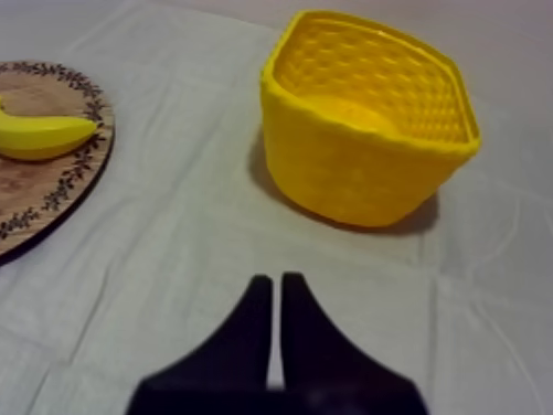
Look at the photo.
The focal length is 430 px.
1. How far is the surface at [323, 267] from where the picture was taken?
About 12.8 inches from the camera.
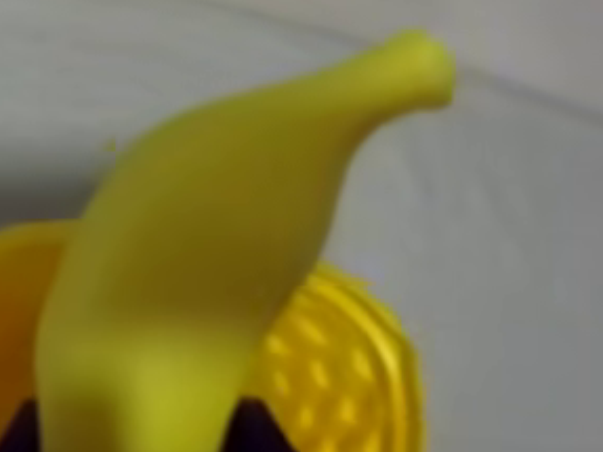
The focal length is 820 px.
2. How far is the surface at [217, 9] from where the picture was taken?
About 14.6 inches from the camera.
